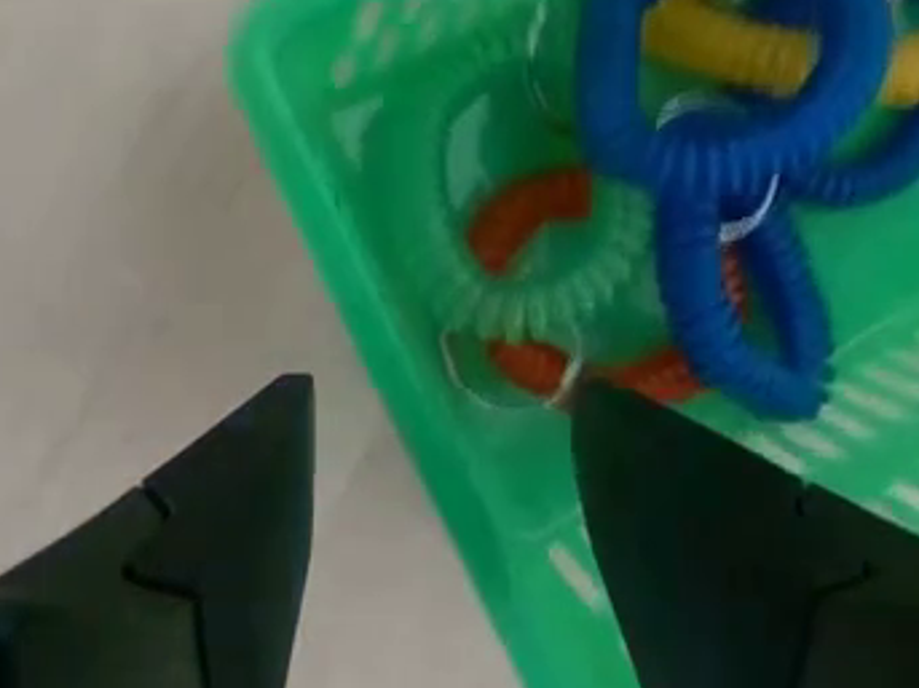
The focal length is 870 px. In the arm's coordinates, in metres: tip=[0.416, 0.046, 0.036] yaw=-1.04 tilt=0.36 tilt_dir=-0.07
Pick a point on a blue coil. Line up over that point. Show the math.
Blue coil: pixel (708, 153)
Where the gripper would land: (376, 350)
Gap right in the picture ≈ 0.042 m
Gap up in the picture ≈ 0.034 m
Picture right, in the arm's axes = (cos(yaw), sin(yaw)) = (cos(-1.04), sin(-1.04)) = (0.506, -0.862)
Picture up, in the arm's axes = (-sin(yaw), cos(yaw)) = (0.862, 0.506)
Move = gap right × picture right + gap up × picture up = 0.042 × (0.506, -0.862) + 0.034 × (0.862, 0.506) = (0.051, -0.019) m
New position = tip + move = (0.416, 0.046) + (0.051, -0.019) = (0.467, 0.027) m
Distance to move = √(0.051² + (-0.019)²) = 0.054 m
Lined up before moving (within 0.02 m)? 0.054 ≥ 0.02, so no
